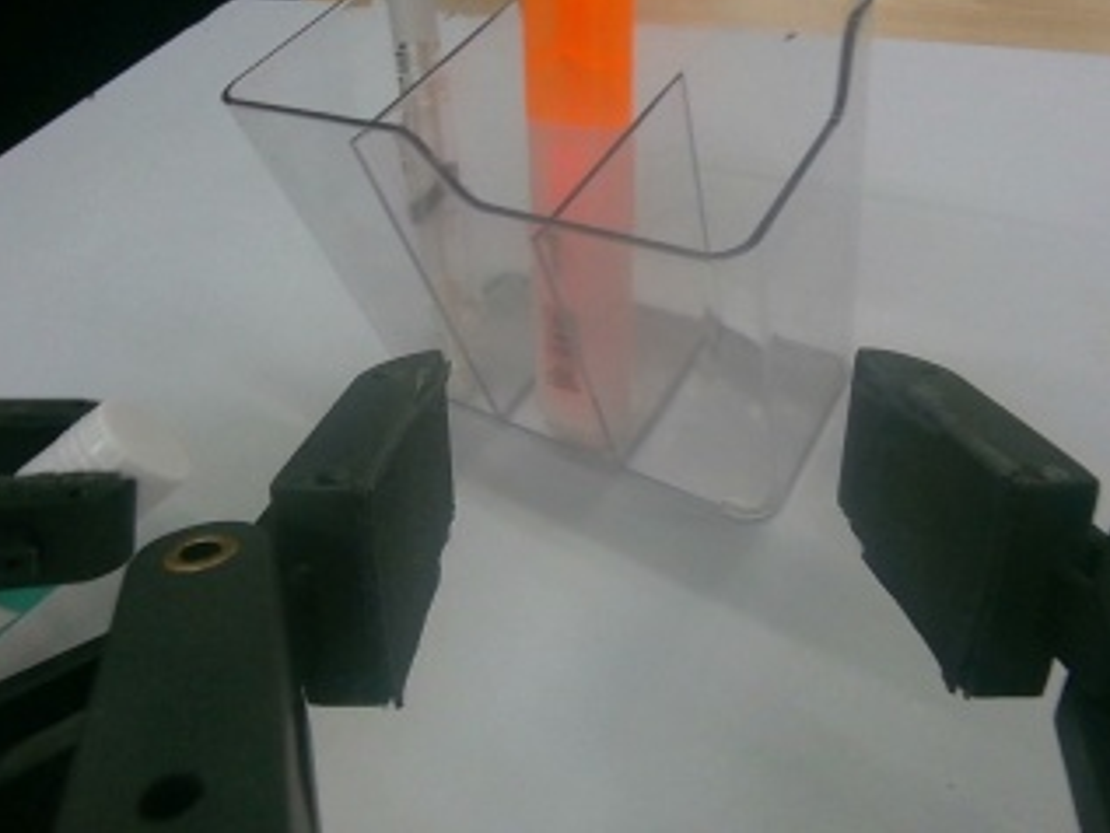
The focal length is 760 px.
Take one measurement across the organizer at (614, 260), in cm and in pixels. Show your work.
Actual size ≈ 12.9 cm
Edges: (327, 255), (852, 255)
Apparent size = 852 − 327 = 525 px
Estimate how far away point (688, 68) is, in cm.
16.8
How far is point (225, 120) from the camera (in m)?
0.403
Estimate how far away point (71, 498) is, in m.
0.158
